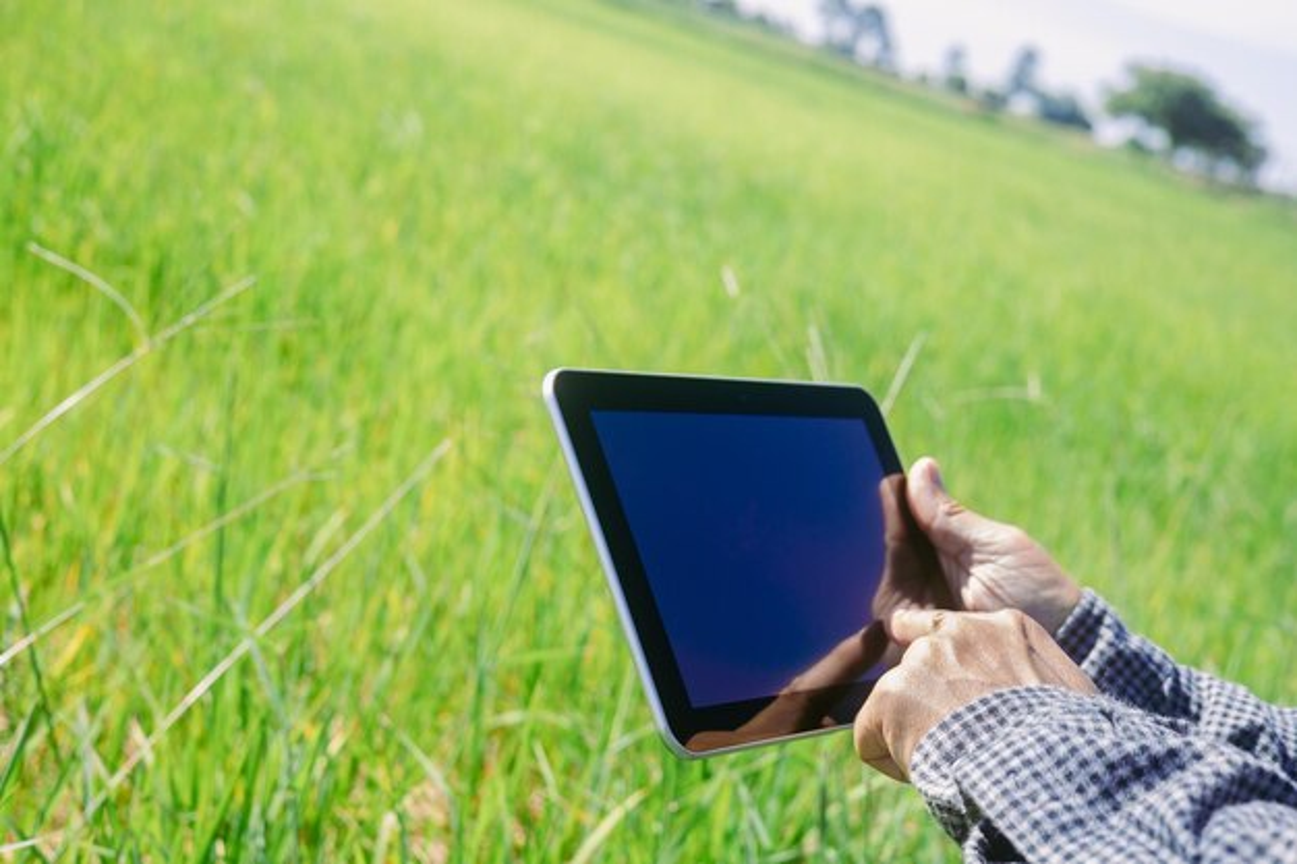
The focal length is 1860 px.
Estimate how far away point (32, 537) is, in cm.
115.2
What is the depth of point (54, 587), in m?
1.099
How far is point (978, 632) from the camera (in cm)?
83.1
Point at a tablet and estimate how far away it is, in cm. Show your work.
Position in the image: (744, 543)
Endpoints: (641, 373), (848, 726)
Size in pixels = √((848 - 641)² + (726 - 373)²) = 409 px
True size ≈ 19.5 cm
Depth = focal length × true size / size in pixels = 1860 × 19.5 / 409 = 88.7 cm
